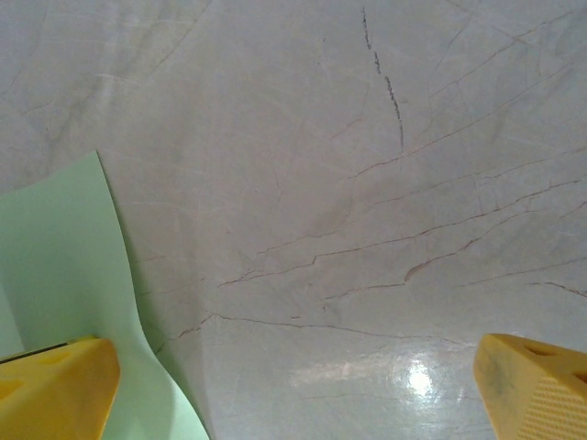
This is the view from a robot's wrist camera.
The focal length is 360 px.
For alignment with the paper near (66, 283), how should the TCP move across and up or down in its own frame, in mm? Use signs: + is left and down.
(+133, +53)
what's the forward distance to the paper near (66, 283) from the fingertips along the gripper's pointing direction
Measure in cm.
10.4
